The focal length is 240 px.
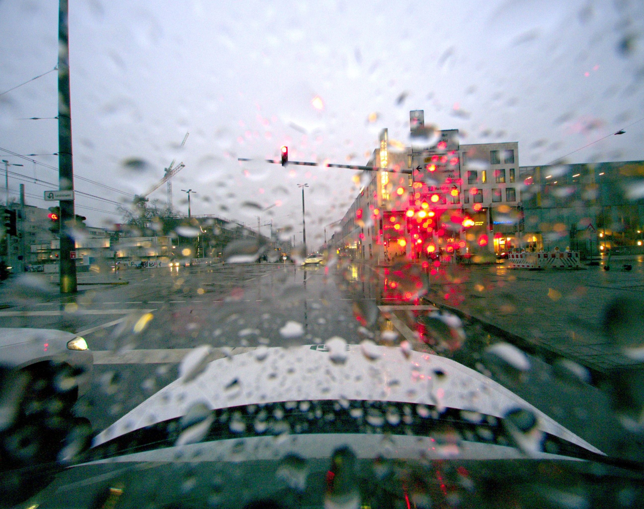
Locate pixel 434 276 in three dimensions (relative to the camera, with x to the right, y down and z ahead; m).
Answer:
(6.20, 1.35, 13.80)

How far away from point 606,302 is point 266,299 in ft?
30.0

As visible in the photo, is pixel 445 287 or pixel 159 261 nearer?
pixel 445 287

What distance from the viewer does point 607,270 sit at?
1334 cm

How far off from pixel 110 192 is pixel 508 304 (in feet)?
51.6

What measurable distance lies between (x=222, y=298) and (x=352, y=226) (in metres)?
50.1

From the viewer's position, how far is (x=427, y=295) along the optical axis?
836 centimetres

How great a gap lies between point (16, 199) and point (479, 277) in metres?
20.2

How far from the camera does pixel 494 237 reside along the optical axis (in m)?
44.4

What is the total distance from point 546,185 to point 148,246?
311ft

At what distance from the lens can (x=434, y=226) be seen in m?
44.7

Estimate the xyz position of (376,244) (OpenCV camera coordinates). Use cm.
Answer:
(1054, -172, 5085)

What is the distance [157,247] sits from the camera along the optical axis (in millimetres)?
66752

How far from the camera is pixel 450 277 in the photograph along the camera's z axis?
13242 millimetres

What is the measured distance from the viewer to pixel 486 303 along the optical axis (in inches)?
258

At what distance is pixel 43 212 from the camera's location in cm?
988

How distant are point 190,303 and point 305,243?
38391 millimetres

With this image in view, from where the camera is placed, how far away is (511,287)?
29.1 ft

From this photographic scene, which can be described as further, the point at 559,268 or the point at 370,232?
the point at 370,232

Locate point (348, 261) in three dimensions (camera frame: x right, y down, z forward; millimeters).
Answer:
(5264, 1949, 56891)

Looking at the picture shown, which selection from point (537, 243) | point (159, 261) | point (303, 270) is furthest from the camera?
point (159, 261)

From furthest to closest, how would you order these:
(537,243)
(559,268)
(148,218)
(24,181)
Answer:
1. (148,218)
2. (537,243)
3. (559,268)
4. (24,181)

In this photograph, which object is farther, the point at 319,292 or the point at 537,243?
the point at 537,243
